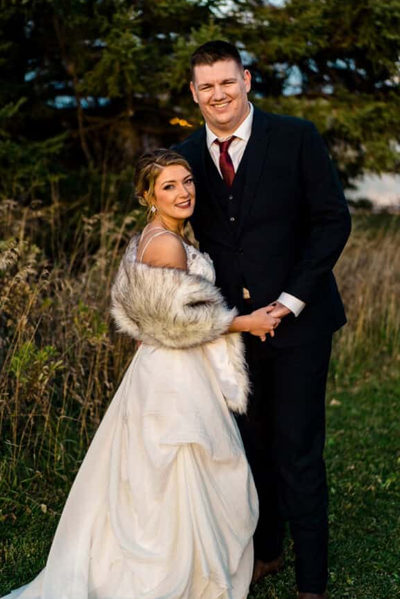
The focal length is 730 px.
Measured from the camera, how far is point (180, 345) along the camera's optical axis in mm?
2890

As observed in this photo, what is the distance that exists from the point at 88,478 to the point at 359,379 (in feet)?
13.4

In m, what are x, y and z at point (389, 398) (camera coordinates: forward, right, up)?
(6.20, 1.61, -0.84)

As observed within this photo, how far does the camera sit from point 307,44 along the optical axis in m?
8.10

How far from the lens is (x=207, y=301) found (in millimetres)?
2868

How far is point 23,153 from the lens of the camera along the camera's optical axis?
681cm

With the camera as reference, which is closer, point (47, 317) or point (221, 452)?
point (221, 452)

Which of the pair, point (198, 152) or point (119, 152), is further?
point (119, 152)

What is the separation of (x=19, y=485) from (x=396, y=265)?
5.28 metres

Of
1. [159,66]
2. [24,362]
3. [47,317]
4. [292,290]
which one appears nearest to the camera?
[292,290]

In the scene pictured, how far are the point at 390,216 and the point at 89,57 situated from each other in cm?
563

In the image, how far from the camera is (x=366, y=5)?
25.2ft

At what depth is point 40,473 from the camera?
4.22 metres

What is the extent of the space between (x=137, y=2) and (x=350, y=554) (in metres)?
5.99

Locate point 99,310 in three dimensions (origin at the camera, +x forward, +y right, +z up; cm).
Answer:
(516, -72, -8)

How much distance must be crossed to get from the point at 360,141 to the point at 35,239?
401cm

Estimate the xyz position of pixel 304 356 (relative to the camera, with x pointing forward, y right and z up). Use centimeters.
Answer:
(302, 43, -24)

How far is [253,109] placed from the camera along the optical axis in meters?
3.11

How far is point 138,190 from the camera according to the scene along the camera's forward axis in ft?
10.2

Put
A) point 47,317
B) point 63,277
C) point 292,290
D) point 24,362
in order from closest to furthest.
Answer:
point 292,290 < point 24,362 < point 47,317 < point 63,277

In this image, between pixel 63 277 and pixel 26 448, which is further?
pixel 63 277

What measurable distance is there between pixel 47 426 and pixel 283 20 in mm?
5336

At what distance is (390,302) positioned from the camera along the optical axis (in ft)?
25.3
